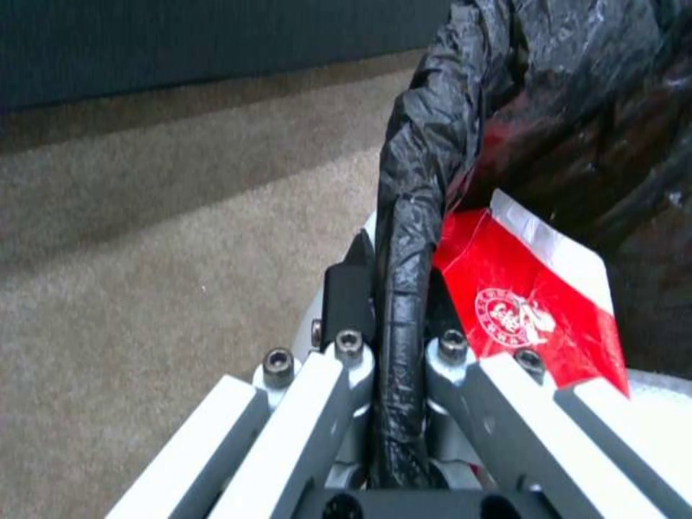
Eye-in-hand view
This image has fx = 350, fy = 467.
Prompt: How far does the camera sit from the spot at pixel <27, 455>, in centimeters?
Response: 34.1

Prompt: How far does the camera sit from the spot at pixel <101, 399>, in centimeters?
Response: 37.9

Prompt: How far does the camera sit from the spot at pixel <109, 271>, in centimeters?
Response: 42.8

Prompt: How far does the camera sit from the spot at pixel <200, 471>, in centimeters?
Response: 6.6

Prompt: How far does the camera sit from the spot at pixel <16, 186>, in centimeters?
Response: 42.3

